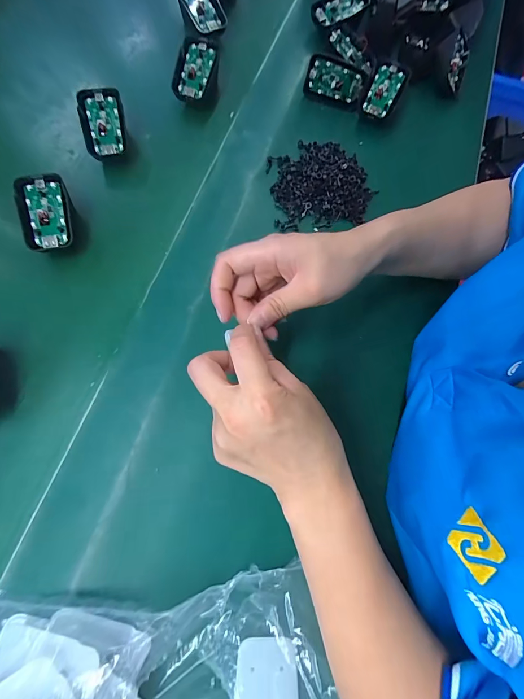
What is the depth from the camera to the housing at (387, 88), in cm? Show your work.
Opposite edges: (397, 64), (372, 119)
Real span across the view: about 7.2 cm
Span in pixels = sqrt((397 - 372)^2 + (119 - 64)^2) = 60 px
Focal length: about 330 px
Distance = focal length * real span / span in pixels = 330 * 7.2 / 60 = 39.6 cm
